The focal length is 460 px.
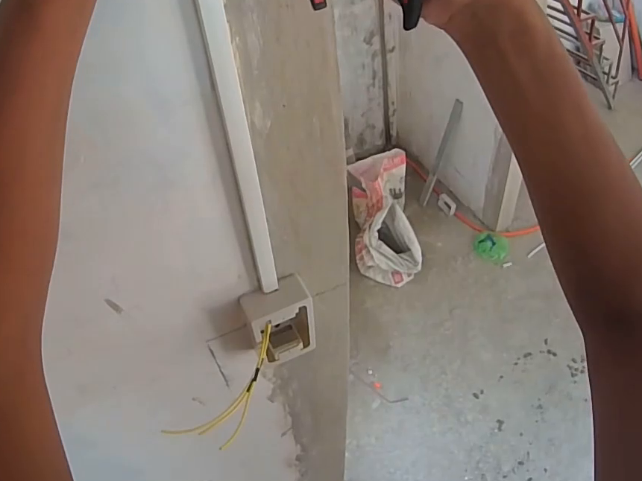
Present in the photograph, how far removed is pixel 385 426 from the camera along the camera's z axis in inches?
75.33

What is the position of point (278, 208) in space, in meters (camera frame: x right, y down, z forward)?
(-0.043, -0.034, 0.473)

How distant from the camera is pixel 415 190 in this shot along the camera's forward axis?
2.90 metres

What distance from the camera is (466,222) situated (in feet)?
8.95

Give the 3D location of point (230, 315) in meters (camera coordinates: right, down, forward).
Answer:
(-0.107, 0.093, 0.548)

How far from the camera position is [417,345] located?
2.15 m

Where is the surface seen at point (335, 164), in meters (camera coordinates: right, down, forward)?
(0.016, -0.078, 0.473)

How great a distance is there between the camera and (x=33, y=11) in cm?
13.3

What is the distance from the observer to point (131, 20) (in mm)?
278

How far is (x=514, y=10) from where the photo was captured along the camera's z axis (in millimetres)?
182

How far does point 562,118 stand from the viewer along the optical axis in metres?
0.22

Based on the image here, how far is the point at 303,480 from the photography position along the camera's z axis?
123.2 centimetres
